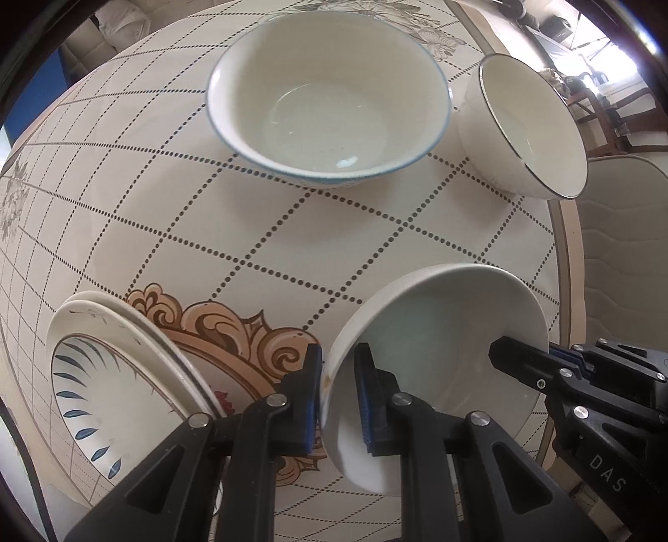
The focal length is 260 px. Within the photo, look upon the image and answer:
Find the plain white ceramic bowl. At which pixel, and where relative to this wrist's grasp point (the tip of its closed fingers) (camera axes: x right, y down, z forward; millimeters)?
[438, 316], offset (55, -17, -2)

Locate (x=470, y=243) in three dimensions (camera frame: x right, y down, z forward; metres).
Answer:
(0.095, -0.028, 0.161)

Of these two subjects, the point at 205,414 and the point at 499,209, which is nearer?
the point at 205,414

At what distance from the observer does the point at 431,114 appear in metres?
0.099

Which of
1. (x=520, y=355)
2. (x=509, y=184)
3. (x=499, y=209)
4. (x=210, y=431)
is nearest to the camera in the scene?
(x=210, y=431)

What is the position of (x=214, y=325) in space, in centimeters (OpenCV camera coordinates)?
(-7.9, 2.8, 15.2)

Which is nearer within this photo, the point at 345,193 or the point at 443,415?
the point at 443,415

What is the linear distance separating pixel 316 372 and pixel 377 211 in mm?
105

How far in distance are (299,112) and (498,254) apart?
176mm

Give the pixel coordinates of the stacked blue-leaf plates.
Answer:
[104, 367]

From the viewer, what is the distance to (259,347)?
0.156 m

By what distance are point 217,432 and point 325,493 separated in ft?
0.595

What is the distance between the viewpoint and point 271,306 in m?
0.154

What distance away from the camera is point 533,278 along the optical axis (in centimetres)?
16.9

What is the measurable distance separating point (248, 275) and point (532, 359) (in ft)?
0.541

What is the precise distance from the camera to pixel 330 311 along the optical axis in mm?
157

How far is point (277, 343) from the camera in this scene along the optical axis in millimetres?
157

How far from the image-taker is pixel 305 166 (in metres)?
0.148

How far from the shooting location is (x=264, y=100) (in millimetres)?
138

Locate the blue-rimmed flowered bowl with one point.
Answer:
(329, 104)
